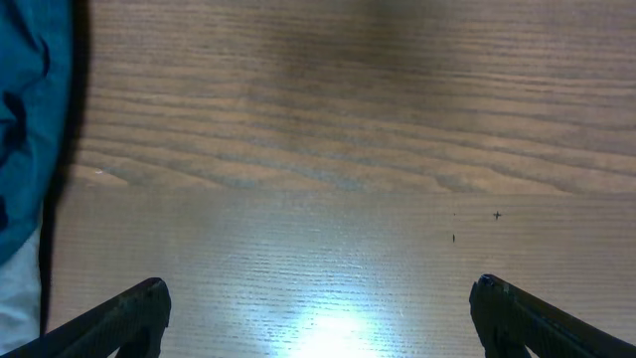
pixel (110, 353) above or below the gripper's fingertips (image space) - below
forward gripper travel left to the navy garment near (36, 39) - 7 inches
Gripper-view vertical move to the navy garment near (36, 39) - up
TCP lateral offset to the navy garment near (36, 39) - 8 inches left
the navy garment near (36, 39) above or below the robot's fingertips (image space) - above
